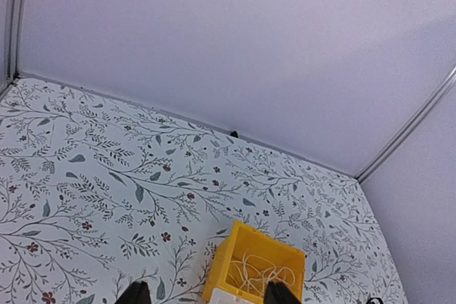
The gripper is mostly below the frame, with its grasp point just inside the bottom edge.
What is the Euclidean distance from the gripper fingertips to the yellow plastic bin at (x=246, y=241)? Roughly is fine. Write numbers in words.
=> Thirty-two centimetres
